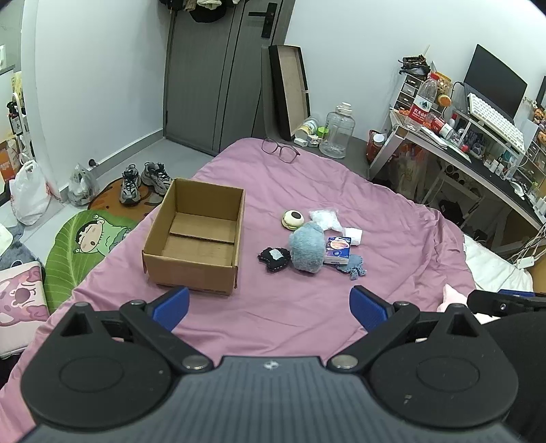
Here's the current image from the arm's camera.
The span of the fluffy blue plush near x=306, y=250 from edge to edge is 7.5 cm.
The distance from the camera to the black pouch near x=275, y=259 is 51.7 cm.
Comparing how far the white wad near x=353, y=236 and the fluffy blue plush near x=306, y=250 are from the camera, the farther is the white wad.
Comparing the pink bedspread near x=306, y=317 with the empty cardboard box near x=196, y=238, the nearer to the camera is the pink bedspread.
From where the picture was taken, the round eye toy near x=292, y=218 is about 60.2 cm away.
